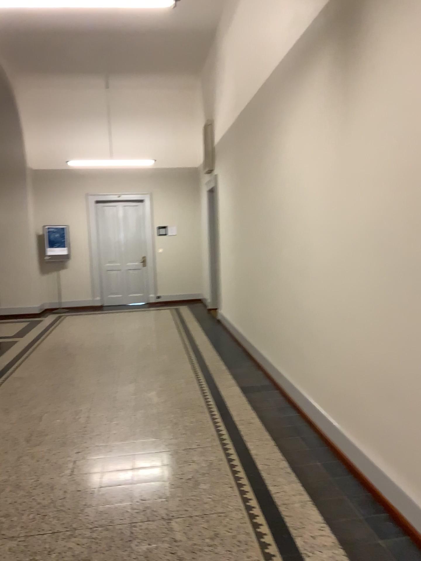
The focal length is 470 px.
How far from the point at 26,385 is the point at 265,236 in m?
2.93

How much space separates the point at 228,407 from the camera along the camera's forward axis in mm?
4016

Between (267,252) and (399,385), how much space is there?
105 inches

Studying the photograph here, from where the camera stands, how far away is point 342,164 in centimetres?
295

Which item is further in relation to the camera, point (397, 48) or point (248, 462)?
point (248, 462)

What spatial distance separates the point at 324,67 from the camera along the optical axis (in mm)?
3168

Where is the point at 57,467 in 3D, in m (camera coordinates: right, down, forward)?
(-1.01, 1.27, 3.09)

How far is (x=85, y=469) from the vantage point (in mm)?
3049

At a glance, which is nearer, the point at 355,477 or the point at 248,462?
the point at 355,477

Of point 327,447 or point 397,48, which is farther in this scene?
point 327,447

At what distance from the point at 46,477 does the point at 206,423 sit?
1.27 meters

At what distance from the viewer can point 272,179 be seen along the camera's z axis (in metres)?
4.66

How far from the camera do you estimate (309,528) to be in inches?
93.0

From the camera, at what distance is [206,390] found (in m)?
4.49

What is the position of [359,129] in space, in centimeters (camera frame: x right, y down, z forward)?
(87, -84, 270)

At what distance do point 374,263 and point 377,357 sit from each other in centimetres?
53

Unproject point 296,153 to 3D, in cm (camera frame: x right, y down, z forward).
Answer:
(71, -100, 385)

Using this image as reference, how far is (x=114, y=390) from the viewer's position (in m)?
4.55

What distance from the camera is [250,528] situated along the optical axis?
2.39m

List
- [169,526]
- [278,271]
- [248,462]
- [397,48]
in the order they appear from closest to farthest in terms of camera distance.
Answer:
[397,48], [169,526], [248,462], [278,271]

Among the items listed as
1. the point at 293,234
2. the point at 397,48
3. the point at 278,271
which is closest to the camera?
the point at 397,48

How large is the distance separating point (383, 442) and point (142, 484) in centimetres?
144

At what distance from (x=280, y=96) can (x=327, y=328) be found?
85.6 inches
